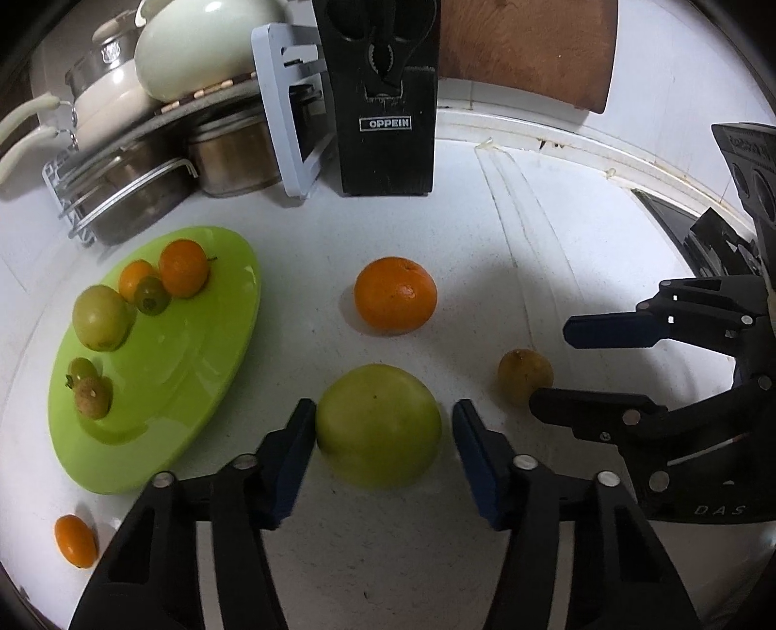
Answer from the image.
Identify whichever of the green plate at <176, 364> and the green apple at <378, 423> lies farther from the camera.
The green plate is further.

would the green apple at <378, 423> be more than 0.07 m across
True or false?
False.

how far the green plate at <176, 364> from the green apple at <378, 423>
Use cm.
About 13.9 cm, straight-line.

